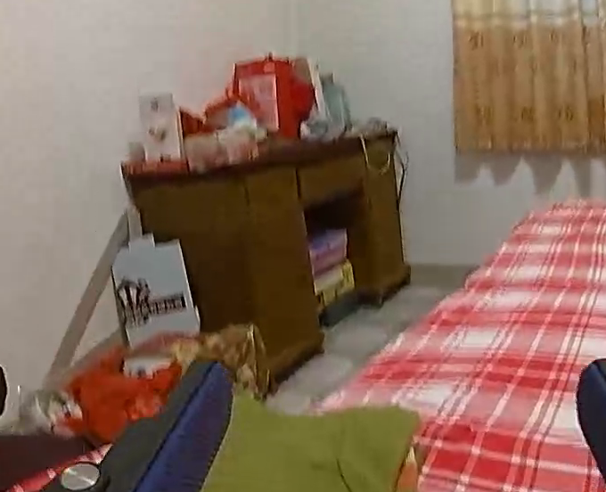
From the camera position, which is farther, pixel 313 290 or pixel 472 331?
pixel 313 290

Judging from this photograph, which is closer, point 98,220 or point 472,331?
point 472,331

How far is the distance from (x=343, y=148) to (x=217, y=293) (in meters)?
0.777

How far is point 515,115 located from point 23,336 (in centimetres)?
207.1

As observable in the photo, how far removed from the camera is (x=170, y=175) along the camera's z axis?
6.033ft

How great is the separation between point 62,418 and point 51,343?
262 millimetres

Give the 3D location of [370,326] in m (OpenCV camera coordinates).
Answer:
(0.272, 0.332, 2.229)

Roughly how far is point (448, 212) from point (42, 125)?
1.789 metres

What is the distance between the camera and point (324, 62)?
266.9 cm

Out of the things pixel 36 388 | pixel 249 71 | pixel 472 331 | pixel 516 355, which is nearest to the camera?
pixel 516 355

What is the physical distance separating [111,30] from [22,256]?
2.834 feet

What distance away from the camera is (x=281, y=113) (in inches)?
90.24

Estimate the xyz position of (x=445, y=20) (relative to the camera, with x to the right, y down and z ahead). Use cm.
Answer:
(61.7, -102.1, 226.4)

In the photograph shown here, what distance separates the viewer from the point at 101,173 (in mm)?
1862

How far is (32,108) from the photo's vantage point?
1602 millimetres

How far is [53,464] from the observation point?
1.700 ft

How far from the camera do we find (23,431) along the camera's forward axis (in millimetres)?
1577

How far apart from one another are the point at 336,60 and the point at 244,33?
1.625 ft

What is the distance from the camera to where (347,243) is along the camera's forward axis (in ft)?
7.830

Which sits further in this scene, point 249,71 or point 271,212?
point 249,71

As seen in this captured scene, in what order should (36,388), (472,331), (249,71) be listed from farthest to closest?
(249,71)
(36,388)
(472,331)

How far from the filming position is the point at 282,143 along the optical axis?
1968 millimetres

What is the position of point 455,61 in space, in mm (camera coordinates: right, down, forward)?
(654, -809, 2240)
